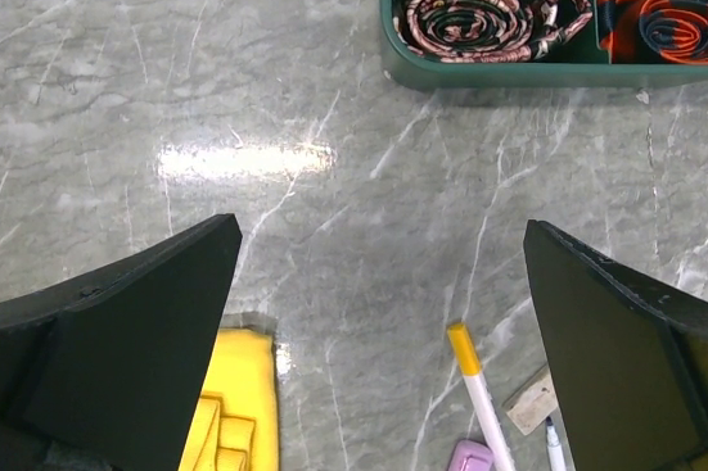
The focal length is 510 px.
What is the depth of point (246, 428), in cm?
28.1
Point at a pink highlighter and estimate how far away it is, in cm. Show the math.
Location: (472, 454)
Endpoints: (452, 456), (492, 456)
Size in the image = 492 - 452 = 40 px
Actual size ≈ 2.5 cm
Distance = focal length * actual size / size in the image = 510 * 2.5 / 40 = 31.9 cm
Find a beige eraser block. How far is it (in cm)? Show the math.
Location: (532, 403)
Endpoints: (523, 387), (548, 414)
Size in the image = sqrt((548 - 523)^2 + (414 - 387)^2) = 37 px
Actual size ≈ 2.3 cm
Distance = focal length * actual size / size in the image = 510 * 2.3 / 37 = 31.7 cm
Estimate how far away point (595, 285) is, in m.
0.095
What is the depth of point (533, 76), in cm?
26.3
